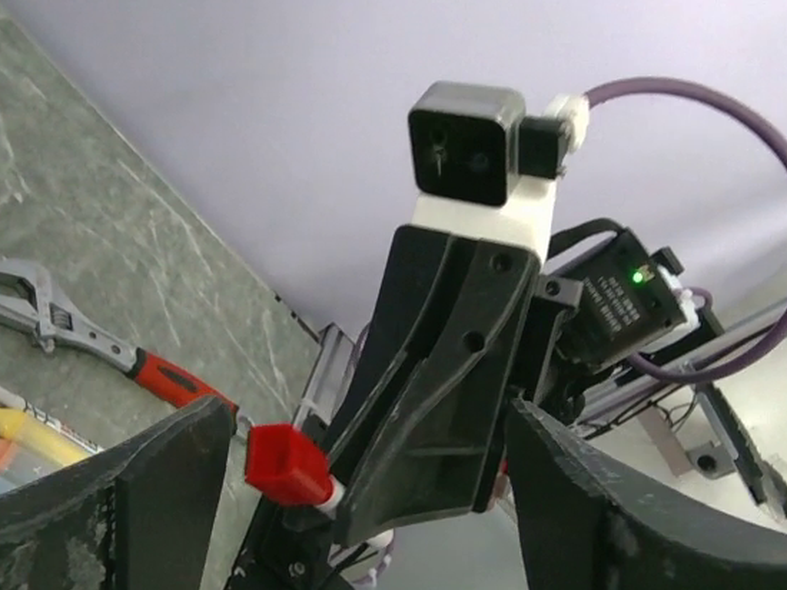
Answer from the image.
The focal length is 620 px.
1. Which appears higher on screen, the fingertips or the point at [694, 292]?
The point at [694, 292].
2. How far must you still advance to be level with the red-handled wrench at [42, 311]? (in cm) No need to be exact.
21 cm.
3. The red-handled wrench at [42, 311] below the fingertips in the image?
No.
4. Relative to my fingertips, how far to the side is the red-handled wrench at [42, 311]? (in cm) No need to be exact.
25 cm to the left.
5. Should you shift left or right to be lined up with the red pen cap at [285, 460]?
Left.
